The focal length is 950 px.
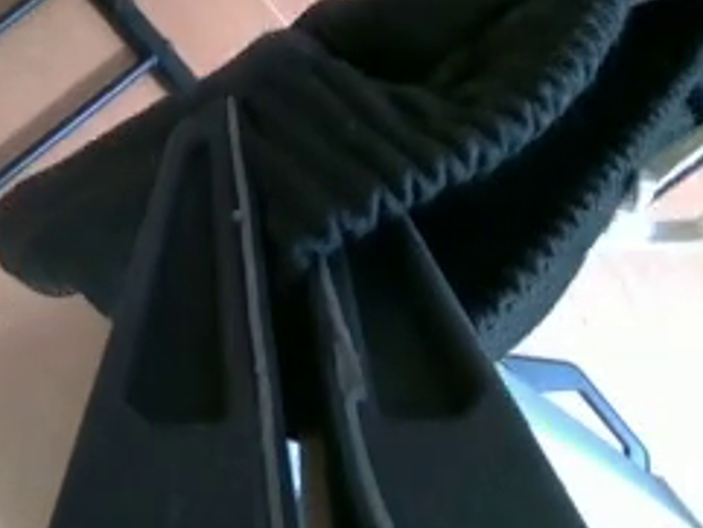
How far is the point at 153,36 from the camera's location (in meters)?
1.271

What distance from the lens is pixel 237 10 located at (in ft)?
4.343

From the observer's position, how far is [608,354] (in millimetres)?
1426

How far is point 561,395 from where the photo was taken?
1159mm

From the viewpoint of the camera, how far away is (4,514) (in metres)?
1.183

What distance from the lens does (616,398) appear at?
4.667 ft

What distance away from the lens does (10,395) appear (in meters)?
1.206

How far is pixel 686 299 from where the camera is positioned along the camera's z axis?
1.474 meters

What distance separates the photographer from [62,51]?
127.3 cm
